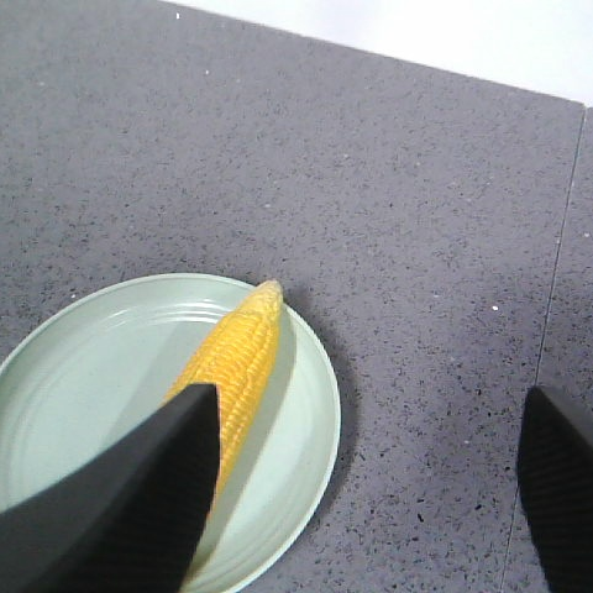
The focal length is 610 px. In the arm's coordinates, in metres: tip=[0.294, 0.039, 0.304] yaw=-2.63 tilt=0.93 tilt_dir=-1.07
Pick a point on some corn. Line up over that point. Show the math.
Corn: pixel (235, 357)
Spot straight below the gripper: (351, 576)
Offset right in the picture ~ -0.067 m
Offset up in the picture ~ 0.101 m
Picture right, in the arm's axes = (cos(yaw), sin(yaw)) = (cos(-2.63), sin(-2.63)) = (-0.872, -0.490)
Picture up, in the arm's axes = (-sin(yaw), cos(yaw)) = (0.490, -0.872)
Move = offset right * picture right + offset up * picture up = -0.067 * (-0.872, -0.490) + 0.101 * (0.490, -0.872) = (0.108, -0.055) m
Target = tip + move = (0.294, 0.039) + (0.108, -0.055) = (0.402, -0.016) m
Length of the move = sqrt(0.108**2 + (-0.055)**2) = 0.121 m
Lined up before the move (within 0.02 m)? 0.121 >= 0.02, so no
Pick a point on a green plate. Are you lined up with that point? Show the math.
Green plate: pixel (95, 370)
Spot straight below the gripper: (351, 576)
Offset right in the picture ~ -0.157 m
Offset up in the picture ~ 0.110 m
Picture right, in the arm's axes = (cos(yaw), sin(yaw)) = (cos(-2.63), sin(-2.63)) = (-0.872, -0.490)
Picture up, in the arm's axes = (-sin(yaw), cos(yaw)) = (0.490, -0.872)
Move = offset right * picture right + offset up * picture up = -0.157 * (-0.872, -0.490) + 0.110 * (0.490, -0.872) = (0.191, -0.019) m
Target = tip + move = (0.294, 0.039) + (0.191, -0.019) = (0.485, 0.020) m
Length of the move = sqrt(0.191**2 + (-0.019)**2) = 0.192 m
Lined up (within 0.02 m)? 0.192 >= 0.02, so no
